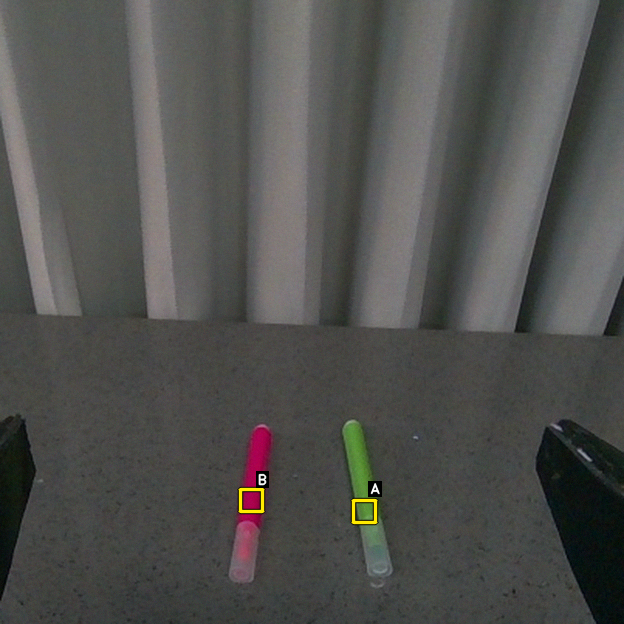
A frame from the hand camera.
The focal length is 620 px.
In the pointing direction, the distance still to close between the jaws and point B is 8.6 inches.
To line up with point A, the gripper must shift right.
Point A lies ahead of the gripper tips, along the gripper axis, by 8.2 inches.
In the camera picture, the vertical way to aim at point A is down.
